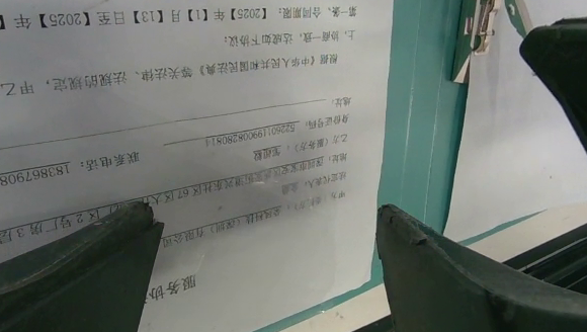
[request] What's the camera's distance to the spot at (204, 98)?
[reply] 15.0 centimetres
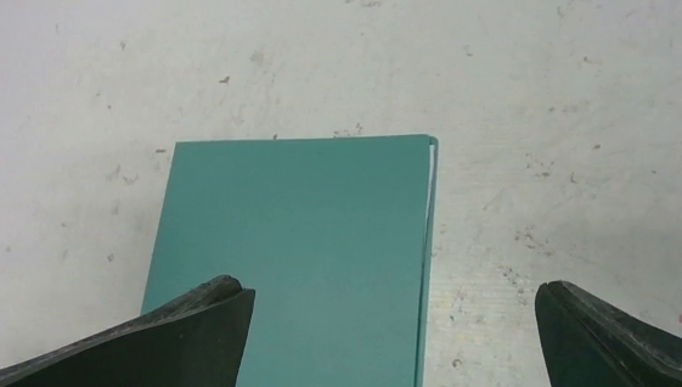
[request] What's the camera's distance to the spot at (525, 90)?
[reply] 40.3 centimetres
